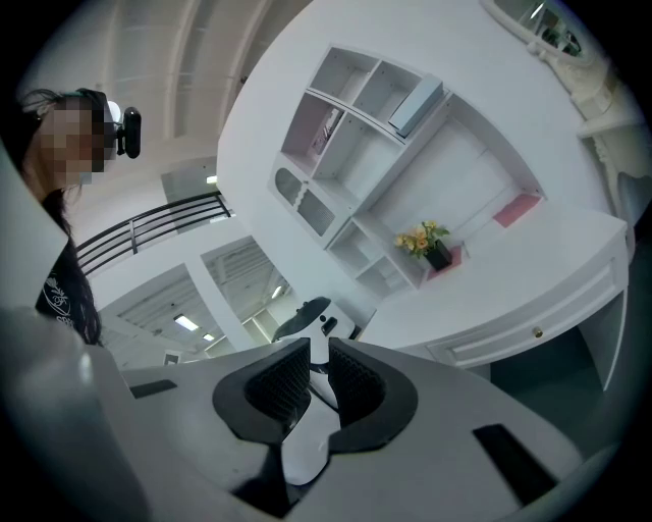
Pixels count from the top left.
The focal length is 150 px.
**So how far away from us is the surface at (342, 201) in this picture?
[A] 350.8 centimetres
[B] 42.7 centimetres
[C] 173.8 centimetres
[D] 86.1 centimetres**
[D]

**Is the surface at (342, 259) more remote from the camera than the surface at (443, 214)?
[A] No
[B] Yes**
[B]

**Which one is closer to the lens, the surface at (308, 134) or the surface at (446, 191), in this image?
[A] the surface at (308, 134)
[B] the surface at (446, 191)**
[B]

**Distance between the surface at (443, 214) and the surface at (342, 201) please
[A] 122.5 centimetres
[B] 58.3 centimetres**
[B]

